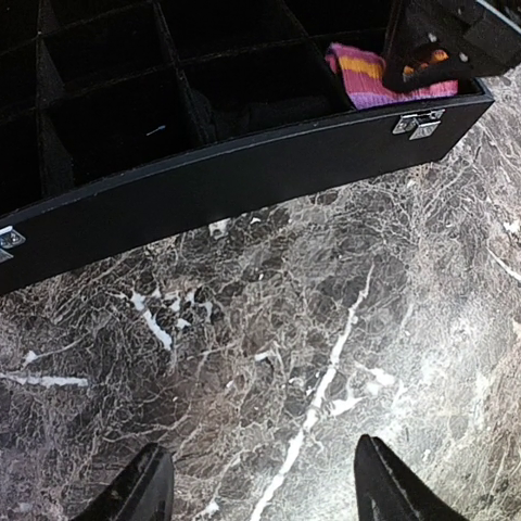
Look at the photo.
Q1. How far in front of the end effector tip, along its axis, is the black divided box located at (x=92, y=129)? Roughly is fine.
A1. about 17 cm

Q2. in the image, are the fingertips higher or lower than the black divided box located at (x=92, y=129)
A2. lower

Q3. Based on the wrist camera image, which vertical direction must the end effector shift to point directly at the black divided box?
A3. up

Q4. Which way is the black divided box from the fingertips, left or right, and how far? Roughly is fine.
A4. left 11 cm

